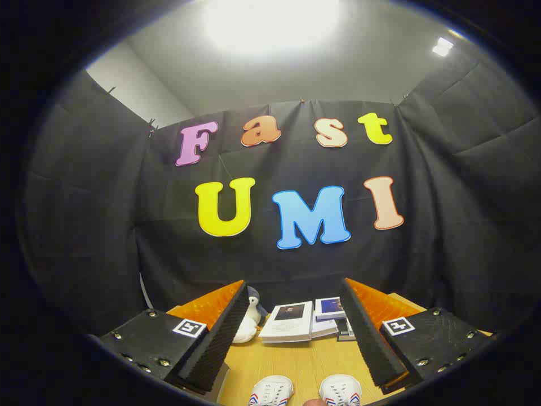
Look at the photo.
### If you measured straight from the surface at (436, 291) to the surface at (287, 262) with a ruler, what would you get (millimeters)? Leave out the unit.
797

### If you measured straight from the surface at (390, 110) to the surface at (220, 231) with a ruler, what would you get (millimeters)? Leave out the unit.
1329

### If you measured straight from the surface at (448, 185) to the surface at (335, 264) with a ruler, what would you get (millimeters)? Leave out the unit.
713

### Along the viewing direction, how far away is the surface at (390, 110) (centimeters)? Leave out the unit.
87.2

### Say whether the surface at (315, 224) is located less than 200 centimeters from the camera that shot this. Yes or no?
yes

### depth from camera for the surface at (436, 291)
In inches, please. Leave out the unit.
20.4

